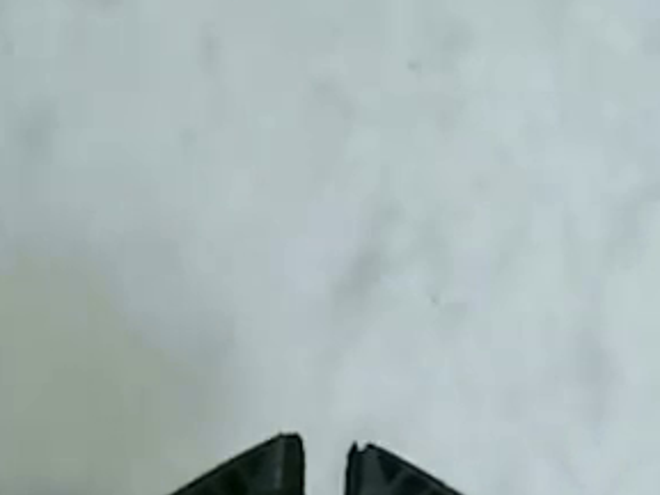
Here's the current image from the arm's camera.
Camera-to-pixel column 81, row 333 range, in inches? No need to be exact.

Roughly 6 inches

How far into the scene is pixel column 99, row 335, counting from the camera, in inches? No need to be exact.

Roughly 6 inches

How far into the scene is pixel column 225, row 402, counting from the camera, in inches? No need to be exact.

Roughly 6 inches

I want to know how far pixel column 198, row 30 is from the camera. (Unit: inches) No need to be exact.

Roughly 7 inches

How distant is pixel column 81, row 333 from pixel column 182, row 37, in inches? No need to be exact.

Roughly 2 inches

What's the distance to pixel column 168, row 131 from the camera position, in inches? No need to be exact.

Roughly 7 inches

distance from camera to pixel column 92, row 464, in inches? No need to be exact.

Roughly 6 inches

